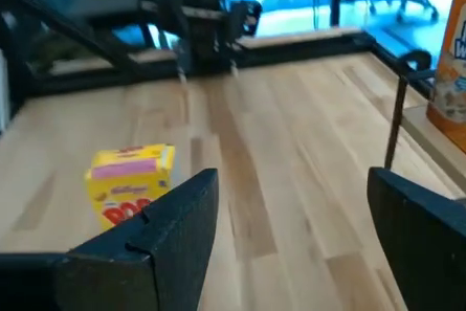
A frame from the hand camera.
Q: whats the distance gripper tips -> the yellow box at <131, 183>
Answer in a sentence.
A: Measured at the fingertips, my distance to the yellow box at <131, 183> is 228 millimeters.
